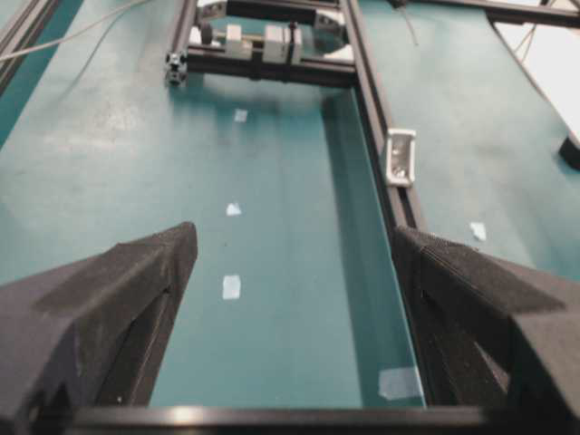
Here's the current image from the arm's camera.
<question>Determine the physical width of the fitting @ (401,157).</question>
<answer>20 mm</answer>
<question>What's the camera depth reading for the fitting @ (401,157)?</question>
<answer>The depth is 399 mm.</answer>
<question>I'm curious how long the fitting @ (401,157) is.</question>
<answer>It's 39 mm long.</answer>
